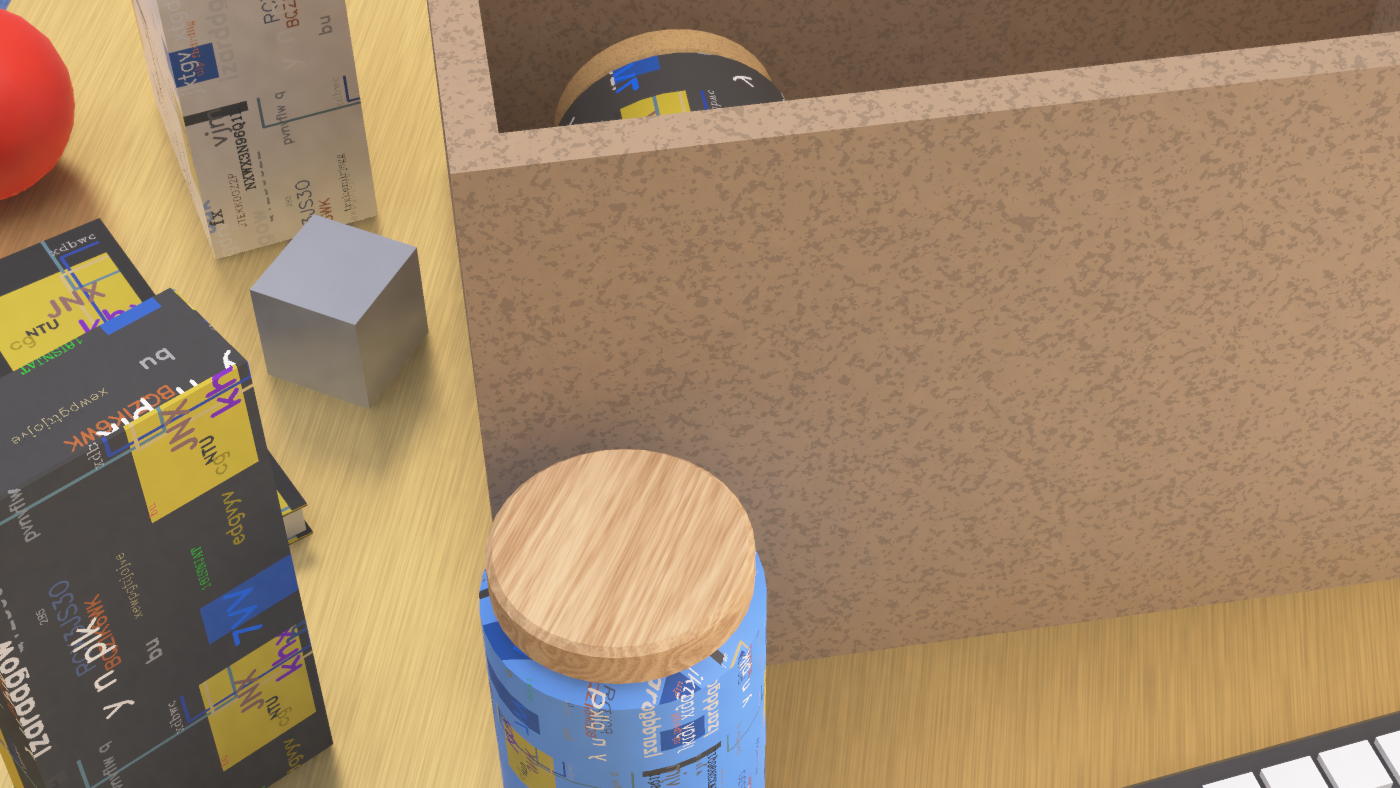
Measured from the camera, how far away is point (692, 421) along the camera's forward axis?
2.148 feet

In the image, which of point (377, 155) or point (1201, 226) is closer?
point (1201, 226)

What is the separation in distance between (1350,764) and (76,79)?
57.0 cm

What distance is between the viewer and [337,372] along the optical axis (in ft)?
2.675

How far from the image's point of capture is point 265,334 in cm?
81.9

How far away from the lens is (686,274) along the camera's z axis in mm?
613

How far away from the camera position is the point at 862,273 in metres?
0.623

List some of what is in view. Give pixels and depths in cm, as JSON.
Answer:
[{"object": "jar", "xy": [625, 628], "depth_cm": 59.4}]

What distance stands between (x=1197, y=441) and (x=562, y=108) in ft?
0.881

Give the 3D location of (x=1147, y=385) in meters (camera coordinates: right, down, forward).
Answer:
(0.130, -0.002, 0.674)

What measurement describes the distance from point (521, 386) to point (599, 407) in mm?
24

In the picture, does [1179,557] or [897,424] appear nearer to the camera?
[897,424]

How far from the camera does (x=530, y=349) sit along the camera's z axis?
624 mm

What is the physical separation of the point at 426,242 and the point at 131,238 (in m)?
0.113

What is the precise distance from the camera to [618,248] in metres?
0.602

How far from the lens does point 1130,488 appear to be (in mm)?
707

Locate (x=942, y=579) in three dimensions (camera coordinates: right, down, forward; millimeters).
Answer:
(76, 58, 725)
